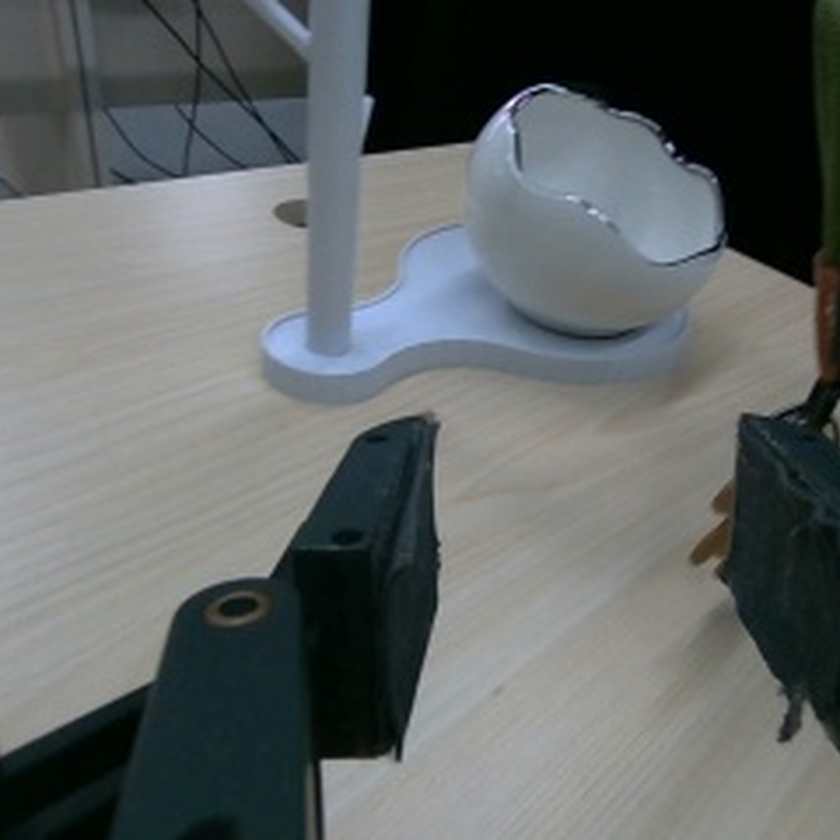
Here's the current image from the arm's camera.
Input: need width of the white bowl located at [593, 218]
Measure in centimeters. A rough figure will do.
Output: 13
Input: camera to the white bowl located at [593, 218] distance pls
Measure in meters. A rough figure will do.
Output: 0.33
